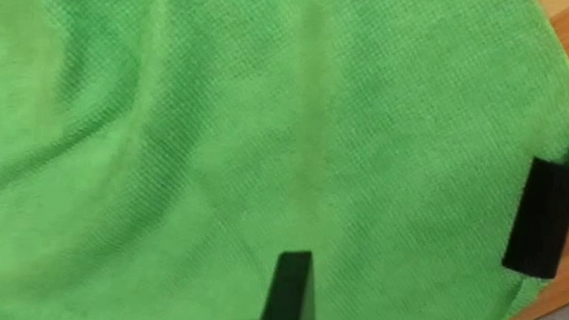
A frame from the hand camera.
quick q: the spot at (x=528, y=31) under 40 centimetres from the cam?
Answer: yes
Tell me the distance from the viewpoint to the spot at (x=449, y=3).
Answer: about 25 centimetres
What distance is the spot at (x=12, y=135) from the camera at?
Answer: about 31 centimetres
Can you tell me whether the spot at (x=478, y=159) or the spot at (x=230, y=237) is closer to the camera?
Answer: the spot at (x=478, y=159)
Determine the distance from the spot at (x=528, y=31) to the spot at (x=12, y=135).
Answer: about 21 centimetres
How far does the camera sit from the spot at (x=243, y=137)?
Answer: about 30 centimetres
